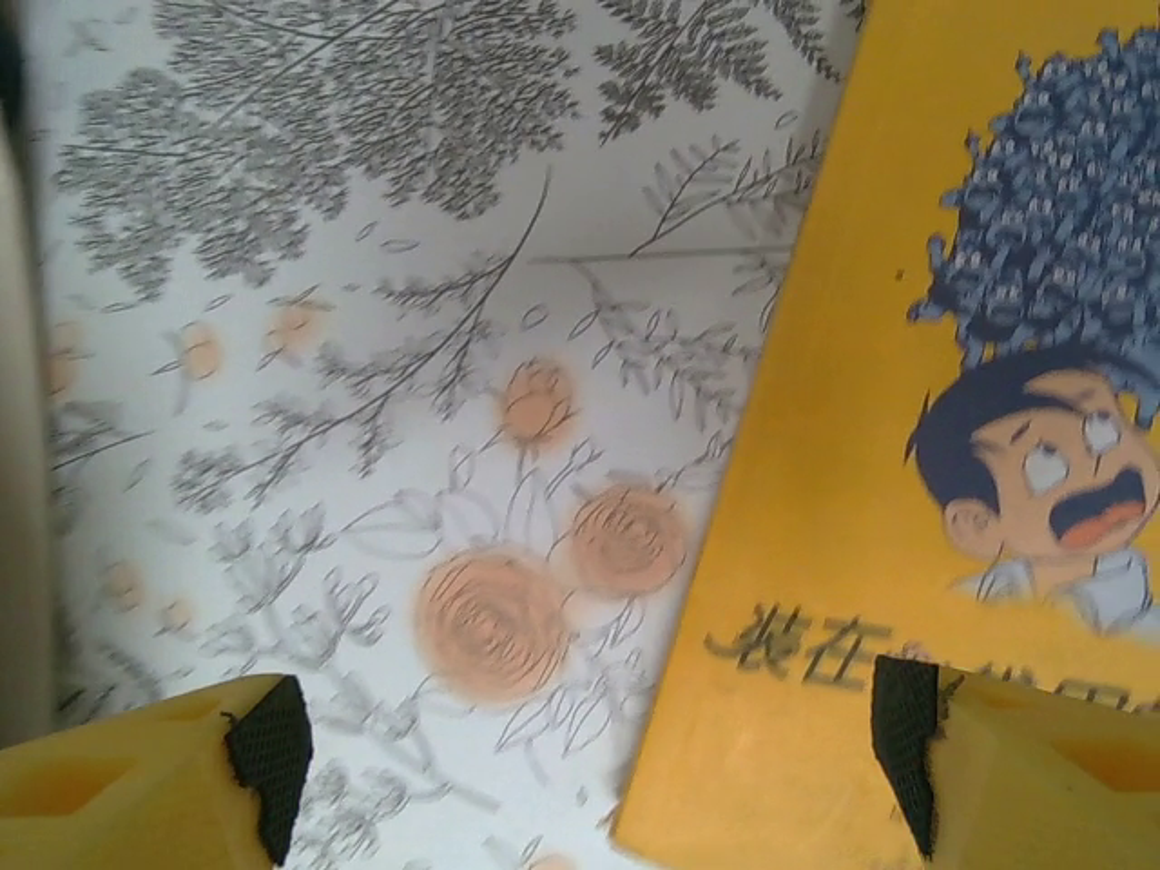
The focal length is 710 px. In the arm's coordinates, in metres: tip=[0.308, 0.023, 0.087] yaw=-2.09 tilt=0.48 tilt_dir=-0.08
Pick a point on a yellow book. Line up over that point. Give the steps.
Yellow book: at (979, 363)
Where the gripper would land: (657, 582)
Gap right in the picture ≈ 0.065 m
Gap up in the picture ≈ 0.048 m
Picture right, in the arm's axes = (cos(yaw), sin(yaw)) = (cos(-2.09), sin(-2.09)) = (-0.496, -0.868)
Picture up, in the arm's axes = (-sin(yaw), cos(yaw)) = (0.868, -0.496)
Move = gap right · picture right + gap up · picture up = 0.065 · (-0.496, -0.868) + 0.048 · (0.868, -0.496) = (0.009, -0.080) m
New position = tip + move = (0.308, 0.023) + (0.009, -0.080) = (0.317, -0.057) m
Length of the move = √(0.009² + (-0.080)²) = 0.081 m
Lined up before moving (within 0.02 m)? 0.081 ≥ 0.02, so no
